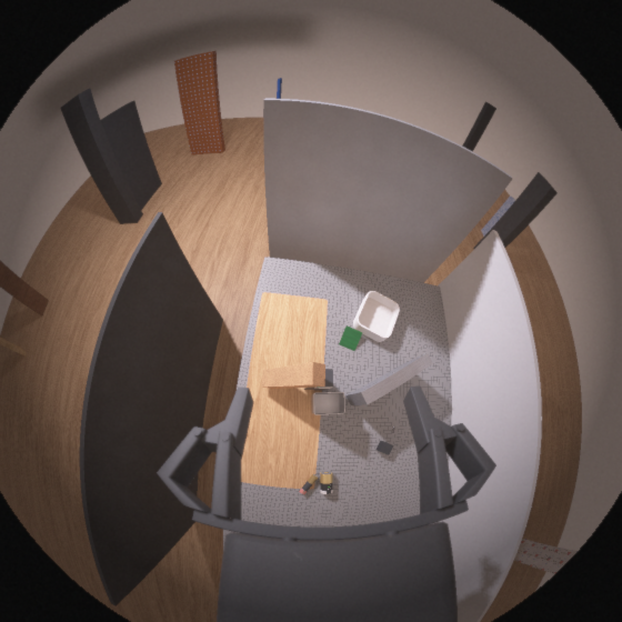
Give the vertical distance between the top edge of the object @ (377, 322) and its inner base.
about 40mm
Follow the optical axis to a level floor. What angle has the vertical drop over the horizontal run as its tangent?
about 65°
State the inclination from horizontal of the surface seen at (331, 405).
about 0°
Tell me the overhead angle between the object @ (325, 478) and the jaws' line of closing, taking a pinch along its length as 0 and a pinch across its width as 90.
about 89°
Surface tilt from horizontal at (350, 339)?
about 19°
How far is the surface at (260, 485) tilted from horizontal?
about 1°
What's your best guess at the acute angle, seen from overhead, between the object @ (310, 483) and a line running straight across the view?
about 55°
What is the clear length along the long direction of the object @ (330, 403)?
about 77mm
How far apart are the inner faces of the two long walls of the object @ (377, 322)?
about 109mm
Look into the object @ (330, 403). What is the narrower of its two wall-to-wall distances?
about 54mm
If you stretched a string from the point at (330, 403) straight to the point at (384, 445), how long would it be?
about 202mm
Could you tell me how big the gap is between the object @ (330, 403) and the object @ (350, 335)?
about 136mm
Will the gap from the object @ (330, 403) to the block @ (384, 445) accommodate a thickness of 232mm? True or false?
false
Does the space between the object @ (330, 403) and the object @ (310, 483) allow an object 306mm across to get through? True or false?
false
